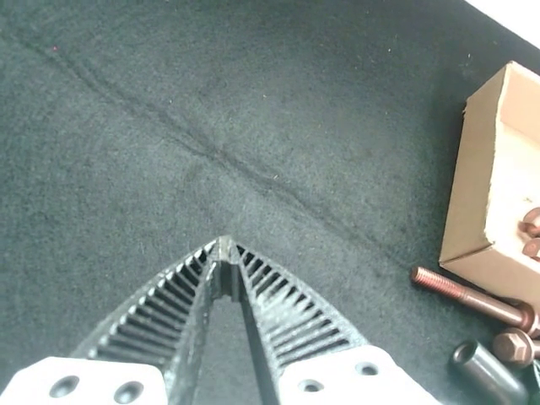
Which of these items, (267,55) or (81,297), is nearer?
(81,297)

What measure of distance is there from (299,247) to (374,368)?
121 mm

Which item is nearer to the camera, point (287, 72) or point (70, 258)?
point (70, 258)

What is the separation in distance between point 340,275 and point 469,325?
7.5 cm

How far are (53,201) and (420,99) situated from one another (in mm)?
255

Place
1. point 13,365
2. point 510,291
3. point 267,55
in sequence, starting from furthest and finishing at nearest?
point 267,55 → point 510,291 → point 13,365

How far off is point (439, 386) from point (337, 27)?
267mm

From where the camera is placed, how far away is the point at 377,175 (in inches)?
9.50

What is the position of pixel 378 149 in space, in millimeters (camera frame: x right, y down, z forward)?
(71, -35, 253)

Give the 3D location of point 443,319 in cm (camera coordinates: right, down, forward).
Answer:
(9.0, 6.2, 20.1)

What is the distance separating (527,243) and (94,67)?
0.963ft

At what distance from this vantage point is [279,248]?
199 mm

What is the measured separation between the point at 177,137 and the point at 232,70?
70mm

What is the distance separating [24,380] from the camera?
7.1 centimetres

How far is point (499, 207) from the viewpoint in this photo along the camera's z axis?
259 millimetres

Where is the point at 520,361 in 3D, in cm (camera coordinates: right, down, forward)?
(12.5, 8.0, 19.1)

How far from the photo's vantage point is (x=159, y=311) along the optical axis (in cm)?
9.5

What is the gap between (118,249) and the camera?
17.9 centimetres

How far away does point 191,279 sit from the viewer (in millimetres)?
110

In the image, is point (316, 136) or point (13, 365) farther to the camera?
point (316, 136)

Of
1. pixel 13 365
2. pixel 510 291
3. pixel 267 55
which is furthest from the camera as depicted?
pixel 267 55

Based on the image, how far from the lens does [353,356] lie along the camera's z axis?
0.083 metres

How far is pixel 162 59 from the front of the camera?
248 millimetres
